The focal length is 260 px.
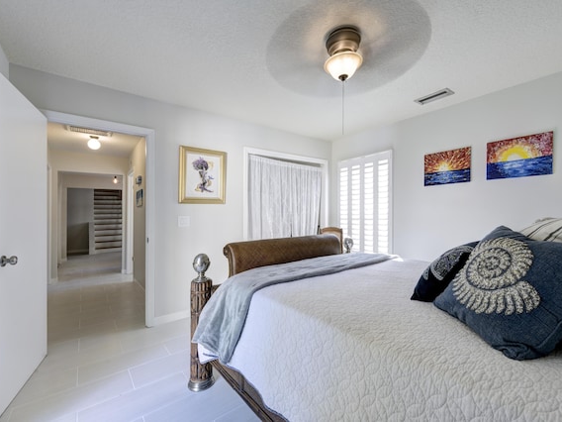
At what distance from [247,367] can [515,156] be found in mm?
3029

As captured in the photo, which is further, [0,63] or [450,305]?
[0,63]

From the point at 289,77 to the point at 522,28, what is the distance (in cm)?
168

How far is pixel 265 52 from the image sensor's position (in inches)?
80.0

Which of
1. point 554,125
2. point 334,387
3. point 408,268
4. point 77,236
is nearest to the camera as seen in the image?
point 334,387

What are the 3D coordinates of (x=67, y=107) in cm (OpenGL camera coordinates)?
(-200, 97, -248)

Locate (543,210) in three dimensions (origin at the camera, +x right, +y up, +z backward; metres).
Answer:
(2.41, 0.01, -2.34)

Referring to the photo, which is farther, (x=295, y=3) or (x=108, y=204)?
(x=108, y=204)

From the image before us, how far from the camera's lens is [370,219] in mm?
3853

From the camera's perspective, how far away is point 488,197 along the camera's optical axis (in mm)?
2691

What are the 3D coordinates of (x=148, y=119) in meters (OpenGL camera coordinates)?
(-1.46, 1.01, -2.91)

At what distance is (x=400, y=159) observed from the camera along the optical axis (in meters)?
3.47

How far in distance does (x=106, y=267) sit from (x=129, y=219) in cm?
150

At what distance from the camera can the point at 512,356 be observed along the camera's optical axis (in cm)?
73

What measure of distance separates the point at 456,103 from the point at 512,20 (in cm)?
137

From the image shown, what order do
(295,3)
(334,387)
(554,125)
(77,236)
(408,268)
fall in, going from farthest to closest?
(77,236), (554,125), (408,268), (295,3), (334,387)

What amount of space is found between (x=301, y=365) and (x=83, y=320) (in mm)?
3088

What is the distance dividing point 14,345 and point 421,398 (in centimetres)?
240

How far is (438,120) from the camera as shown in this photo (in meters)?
3.09

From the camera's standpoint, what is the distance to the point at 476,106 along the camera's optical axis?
9.06ft

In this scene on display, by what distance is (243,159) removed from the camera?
360cm

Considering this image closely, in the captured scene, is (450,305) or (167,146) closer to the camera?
(450,305)

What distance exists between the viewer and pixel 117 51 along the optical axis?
6.75ft
